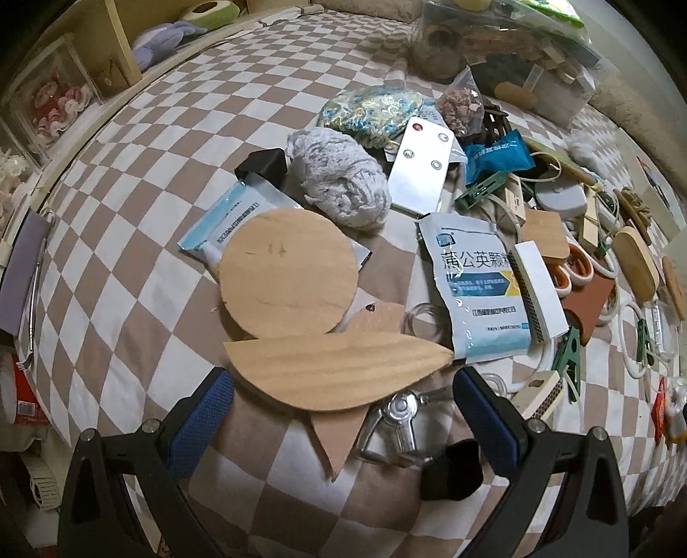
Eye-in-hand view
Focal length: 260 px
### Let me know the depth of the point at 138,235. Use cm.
Close to 14.6 cm.

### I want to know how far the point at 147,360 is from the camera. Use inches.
Somewhere near 4.6 in.

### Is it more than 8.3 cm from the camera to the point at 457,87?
yes

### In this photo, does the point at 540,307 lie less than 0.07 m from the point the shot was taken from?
no

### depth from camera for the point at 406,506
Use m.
Approximately 0.098 m.

